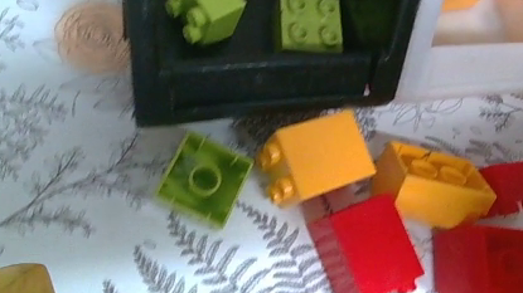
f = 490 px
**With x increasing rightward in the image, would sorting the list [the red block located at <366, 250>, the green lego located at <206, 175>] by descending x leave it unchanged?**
Yes.

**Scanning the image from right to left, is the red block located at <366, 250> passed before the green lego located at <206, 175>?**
Yes.

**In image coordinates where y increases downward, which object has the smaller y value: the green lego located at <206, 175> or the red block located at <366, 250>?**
The green lego.

